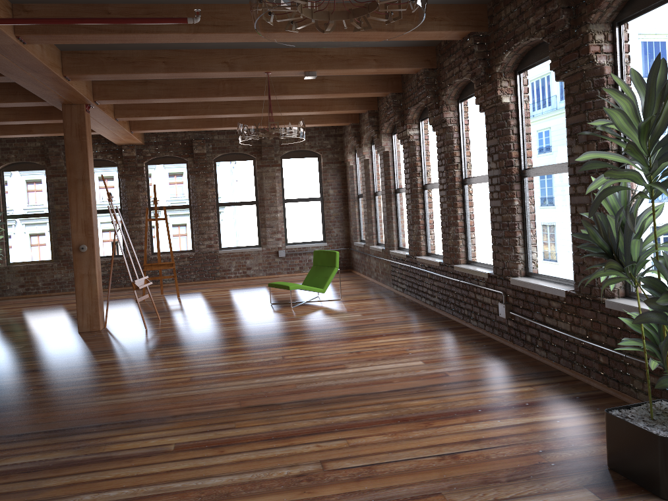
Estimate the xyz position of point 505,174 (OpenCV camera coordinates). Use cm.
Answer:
(169, -75, 573)

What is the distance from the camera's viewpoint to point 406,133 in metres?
8.50

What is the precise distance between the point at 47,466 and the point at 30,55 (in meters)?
3.78

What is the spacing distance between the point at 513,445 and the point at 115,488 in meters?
2.30

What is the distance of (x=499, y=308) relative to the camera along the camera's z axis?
591 centimetres

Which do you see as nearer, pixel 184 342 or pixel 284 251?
pixel 184 342

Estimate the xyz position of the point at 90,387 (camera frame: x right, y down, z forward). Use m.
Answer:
(-2.19, 1.23, 5.30)

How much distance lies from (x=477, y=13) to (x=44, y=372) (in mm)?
5616

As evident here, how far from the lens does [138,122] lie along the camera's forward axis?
35.1ft

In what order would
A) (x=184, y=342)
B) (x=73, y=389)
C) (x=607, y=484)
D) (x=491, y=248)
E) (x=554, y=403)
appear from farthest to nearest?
(x=184, y=342) → (x=491, y=248) → (x=73, y=389) → (x=554, y=403) → (x=607, y=484)

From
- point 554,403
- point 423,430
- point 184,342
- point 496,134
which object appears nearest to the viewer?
point 423,430

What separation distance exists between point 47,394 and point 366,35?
421 cm

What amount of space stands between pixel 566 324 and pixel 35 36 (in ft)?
16.9

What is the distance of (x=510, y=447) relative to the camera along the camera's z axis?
3.52m

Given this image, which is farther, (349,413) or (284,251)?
(284,251)

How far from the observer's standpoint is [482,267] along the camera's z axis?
671cm

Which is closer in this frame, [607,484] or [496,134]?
[607,484]

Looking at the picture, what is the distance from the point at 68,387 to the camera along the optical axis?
211 inches

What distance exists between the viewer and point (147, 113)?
933cm

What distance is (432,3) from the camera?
5536 mm

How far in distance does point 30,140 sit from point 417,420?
11.2m

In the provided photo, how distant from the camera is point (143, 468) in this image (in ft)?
11.6

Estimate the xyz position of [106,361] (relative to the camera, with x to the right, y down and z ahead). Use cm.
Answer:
(-241, 117, 625)
